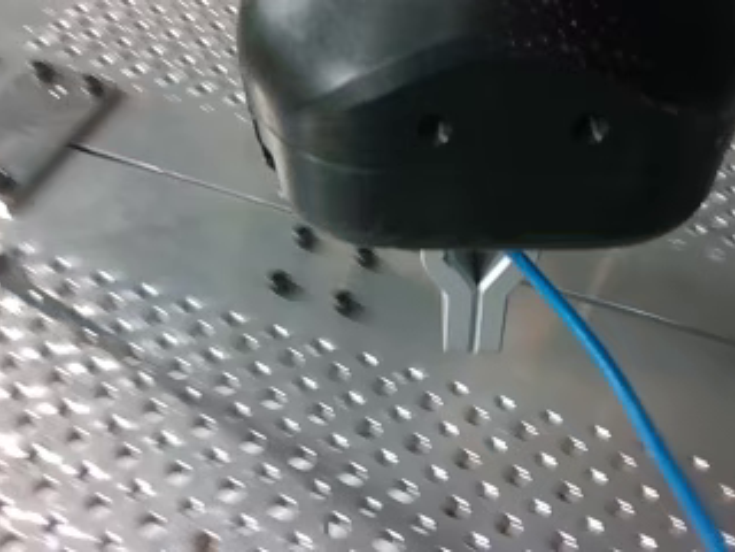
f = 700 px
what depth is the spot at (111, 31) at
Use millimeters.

434 millimeters.

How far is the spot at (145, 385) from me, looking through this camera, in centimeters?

Estimated at 28.4 centimeters.

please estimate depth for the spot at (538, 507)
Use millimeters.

Its depth is about 262 millimeters.

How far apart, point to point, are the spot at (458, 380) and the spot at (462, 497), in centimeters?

About 5.2 centimeters, straight-line.

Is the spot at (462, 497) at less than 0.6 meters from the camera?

yes

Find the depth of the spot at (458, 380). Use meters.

I'd say 0.294 meters.

